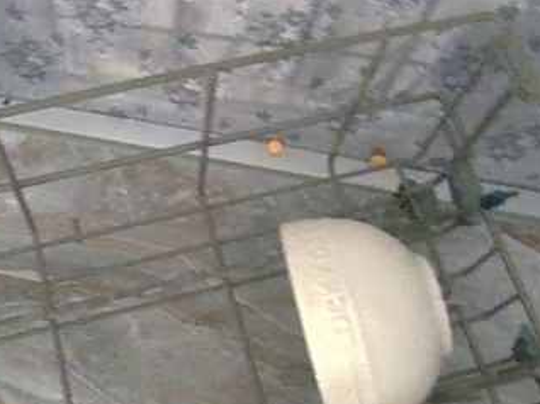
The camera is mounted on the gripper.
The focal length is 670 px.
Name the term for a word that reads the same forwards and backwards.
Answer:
A palindrome
Quick one: depth of the white bowl at (365, 326)? A rough figure will do. Tell me briefly.
Answer:
The depth of the white bowl at (365, 326) is 29 centimetres.
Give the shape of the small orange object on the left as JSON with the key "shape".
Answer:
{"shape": "round"}
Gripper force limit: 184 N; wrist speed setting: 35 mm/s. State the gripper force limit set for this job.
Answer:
184 N
Let me check the distance from the spot at (398, 128) to the white bowl at (365, 326). A rough figure will do. Answer in a sentence.
Answer:
The straight-line distance between the spot at (398, 128) and the white bowl at (365, 326) is 23 centimetres.
Quick one: depth of the spot at (398, 128)? A rough figure will do. Tell me briefly.
Answer:
The depth at the spot at (398, 128) is 49 centimetres.
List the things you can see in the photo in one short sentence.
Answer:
There is a pale bowl, a wire rack, two small orange objects, a marbled surface and a patterned wall.
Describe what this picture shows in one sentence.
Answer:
A pale bowl rests on its side in a wire rack on a marbled surface, with a floral-patterned wall behind it.
I'd like the distance from the camera to the spot at (384, 143). A rough figure will do. Answer in a sentence.
Answer:
The camera sees the spot at (384, 143) at a depth of 51 centimetres.
